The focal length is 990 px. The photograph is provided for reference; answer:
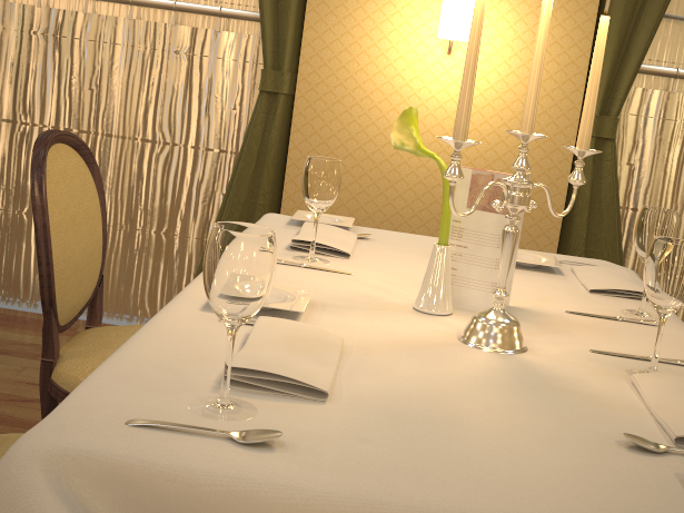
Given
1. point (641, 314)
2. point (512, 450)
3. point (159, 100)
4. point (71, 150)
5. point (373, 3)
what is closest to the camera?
point (512, 450)

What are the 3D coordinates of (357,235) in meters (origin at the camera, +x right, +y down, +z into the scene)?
(0.04, -0.06, 2.55)

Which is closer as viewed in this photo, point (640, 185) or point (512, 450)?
point (512, 450)

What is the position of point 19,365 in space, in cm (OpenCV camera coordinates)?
(-113, 38, 349)

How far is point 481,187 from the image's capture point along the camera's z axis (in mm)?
1871

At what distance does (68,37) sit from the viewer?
3.98 metres

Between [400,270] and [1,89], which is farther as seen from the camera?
[1,89]

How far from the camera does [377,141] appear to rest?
12.4ft

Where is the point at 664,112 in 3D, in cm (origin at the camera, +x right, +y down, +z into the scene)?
(127, -56, 385)

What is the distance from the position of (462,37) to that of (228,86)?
3.48 feet

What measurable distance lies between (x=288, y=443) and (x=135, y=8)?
318 centimetres

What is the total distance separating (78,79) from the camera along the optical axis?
157 inches

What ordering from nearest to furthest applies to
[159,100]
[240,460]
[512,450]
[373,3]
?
[240,460] < [512,450] < [373,3] < [159,100]

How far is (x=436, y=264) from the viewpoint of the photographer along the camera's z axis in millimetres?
1838

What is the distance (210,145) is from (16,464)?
10.0 feet

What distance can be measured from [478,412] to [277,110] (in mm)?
2617

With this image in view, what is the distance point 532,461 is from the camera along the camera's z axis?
3.90 ft

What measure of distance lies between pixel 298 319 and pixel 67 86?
105 inches

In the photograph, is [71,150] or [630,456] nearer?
[630,456]

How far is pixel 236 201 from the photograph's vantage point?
3884 mm

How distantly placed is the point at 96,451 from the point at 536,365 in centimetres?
79

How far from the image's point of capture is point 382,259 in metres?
2.30

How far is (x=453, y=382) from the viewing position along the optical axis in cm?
145
